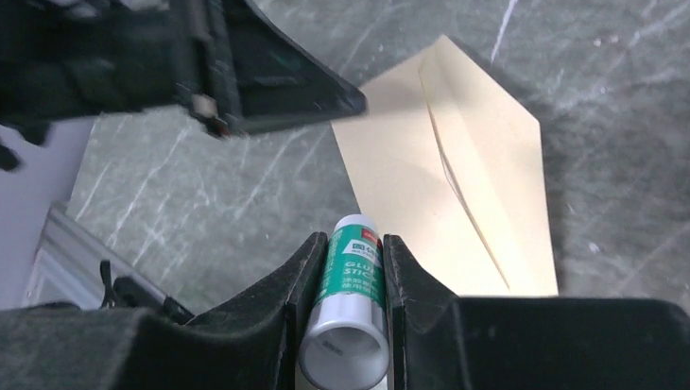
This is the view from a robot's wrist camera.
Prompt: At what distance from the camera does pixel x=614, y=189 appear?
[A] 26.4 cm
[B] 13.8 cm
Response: [A]

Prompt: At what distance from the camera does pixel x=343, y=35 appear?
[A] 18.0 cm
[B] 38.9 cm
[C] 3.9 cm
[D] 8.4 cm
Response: [B]

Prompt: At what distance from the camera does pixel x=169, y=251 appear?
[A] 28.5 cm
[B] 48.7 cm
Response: [B]

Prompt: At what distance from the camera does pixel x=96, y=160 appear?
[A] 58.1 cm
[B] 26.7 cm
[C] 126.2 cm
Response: [A]

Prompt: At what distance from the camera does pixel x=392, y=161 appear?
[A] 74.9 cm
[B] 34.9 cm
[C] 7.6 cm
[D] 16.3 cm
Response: [B]

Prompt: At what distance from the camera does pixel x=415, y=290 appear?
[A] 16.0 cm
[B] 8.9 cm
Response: [B]

